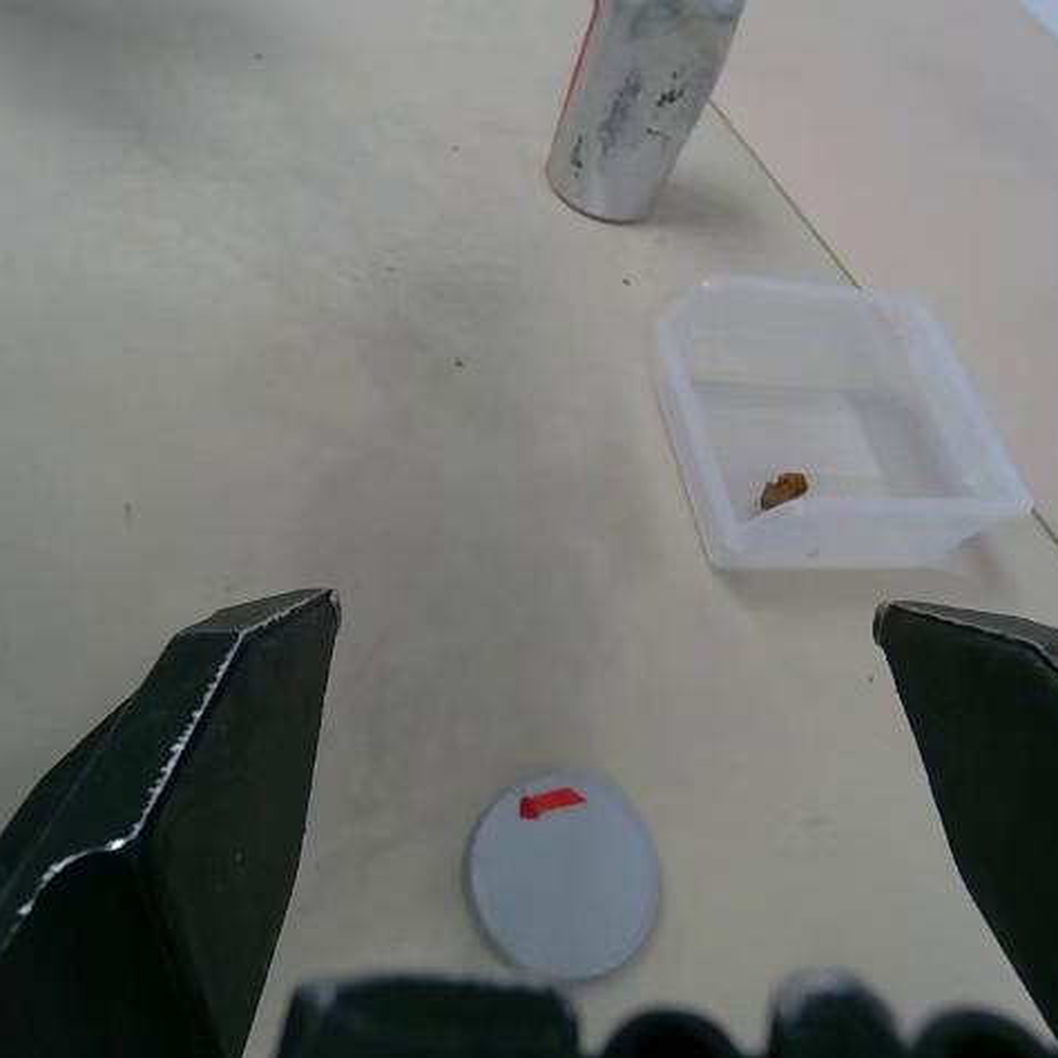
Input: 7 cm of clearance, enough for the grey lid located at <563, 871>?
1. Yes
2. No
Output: 1. Yes
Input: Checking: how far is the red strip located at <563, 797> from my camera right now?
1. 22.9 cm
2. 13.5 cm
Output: 1. 22.9 cm
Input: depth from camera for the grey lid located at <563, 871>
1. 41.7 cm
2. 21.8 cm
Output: 2. 21.8 cm
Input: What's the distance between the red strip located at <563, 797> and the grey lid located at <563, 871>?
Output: 1.9 cm
